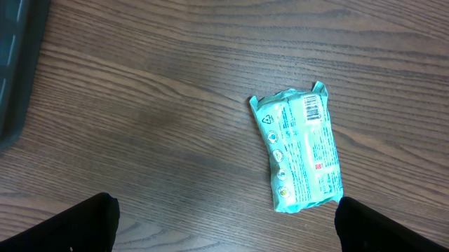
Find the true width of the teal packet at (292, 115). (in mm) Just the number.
66
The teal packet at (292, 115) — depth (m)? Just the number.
0.223
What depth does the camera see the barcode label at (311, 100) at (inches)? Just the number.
8.8
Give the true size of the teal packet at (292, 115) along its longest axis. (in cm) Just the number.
12.2
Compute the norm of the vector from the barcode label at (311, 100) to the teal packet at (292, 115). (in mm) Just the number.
24
